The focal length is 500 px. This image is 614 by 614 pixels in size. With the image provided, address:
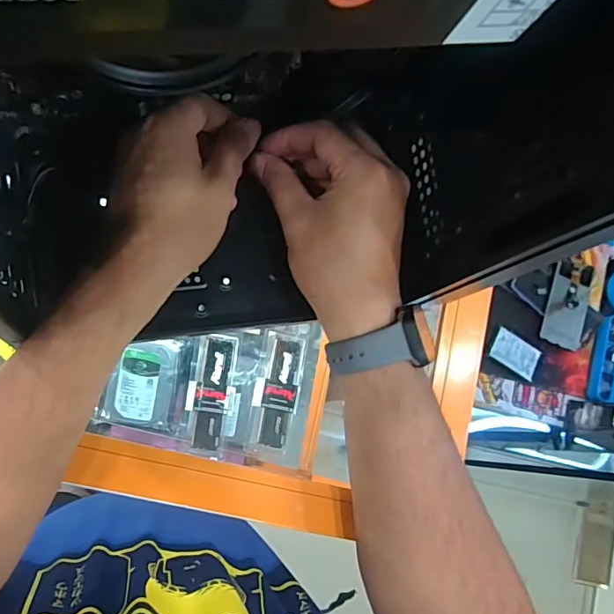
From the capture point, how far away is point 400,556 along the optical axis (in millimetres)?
301

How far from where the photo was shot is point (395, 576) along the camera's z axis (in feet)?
0.992

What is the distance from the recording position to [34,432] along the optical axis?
0.232 meters

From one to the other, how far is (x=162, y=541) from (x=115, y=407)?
0.449m

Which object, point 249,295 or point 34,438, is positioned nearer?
point 34,438

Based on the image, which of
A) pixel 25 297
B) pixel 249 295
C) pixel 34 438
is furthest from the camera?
pixel 249 295

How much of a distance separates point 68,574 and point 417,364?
0.259m

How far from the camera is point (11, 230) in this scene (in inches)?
12.09

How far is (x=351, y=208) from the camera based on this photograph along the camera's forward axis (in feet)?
1.030

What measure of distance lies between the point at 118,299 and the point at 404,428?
180mm

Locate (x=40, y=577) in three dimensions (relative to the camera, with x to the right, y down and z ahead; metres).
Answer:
(-0.173, 0.177, 0.279)

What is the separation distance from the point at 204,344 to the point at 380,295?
0.331 metres

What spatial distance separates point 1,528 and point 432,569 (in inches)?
9.63

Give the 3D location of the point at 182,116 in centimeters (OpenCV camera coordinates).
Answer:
(-7.1, -10.3, 29.1)

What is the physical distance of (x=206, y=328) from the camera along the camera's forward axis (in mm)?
348

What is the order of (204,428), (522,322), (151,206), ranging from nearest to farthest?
(151,206) → (204,428) → (522,322)

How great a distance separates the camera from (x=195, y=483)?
0.324 meters

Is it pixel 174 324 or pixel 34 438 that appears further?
pixel 174 324

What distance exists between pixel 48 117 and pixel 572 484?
6.319ft

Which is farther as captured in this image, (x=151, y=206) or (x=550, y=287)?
(x=550, y=287)

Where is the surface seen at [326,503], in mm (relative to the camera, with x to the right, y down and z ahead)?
(14, 140, 347)

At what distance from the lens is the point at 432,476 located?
0.303m

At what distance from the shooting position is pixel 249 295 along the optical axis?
36.6 cm
